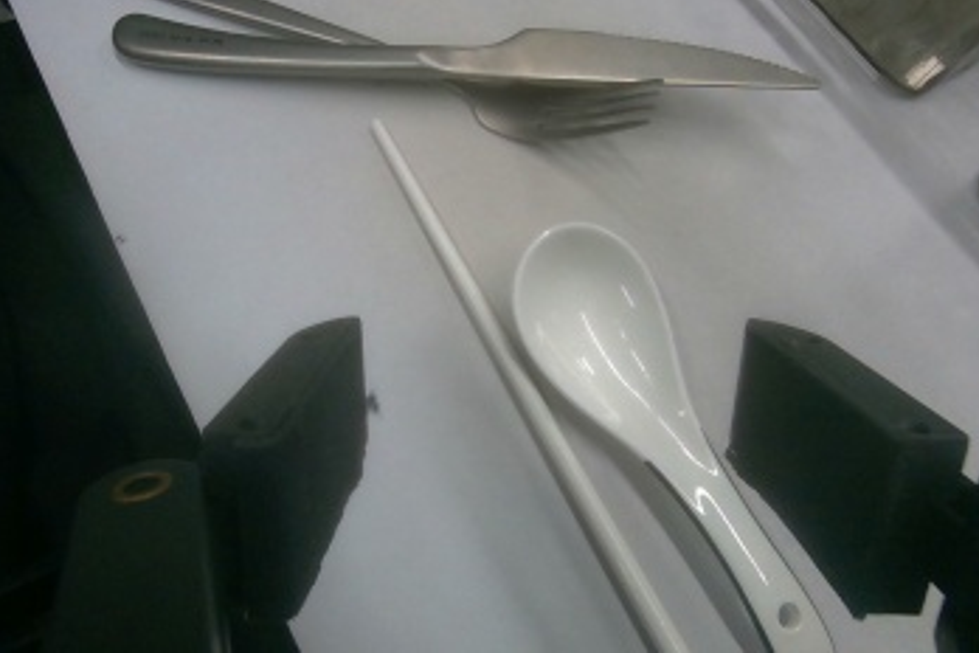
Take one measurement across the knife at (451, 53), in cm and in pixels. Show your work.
Physical span ≈ 21.5 cm
Edge pixels: (116, 42), (777, 65)
Span in the image = √((777 − 116)² + (65 − 42)²) = 661 px
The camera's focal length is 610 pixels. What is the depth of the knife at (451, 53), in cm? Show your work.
Depth = focal length × physical span / span in the image = 610 × 21.5 / 661 = 19.8 cm
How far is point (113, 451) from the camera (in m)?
0.201
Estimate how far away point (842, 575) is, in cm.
7.7
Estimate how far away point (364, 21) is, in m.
0.218
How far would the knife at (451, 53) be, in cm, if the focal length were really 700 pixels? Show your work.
Depth = focal length × physical span / span in the image = 700 × 21.5 / 661 = 22.8 cm
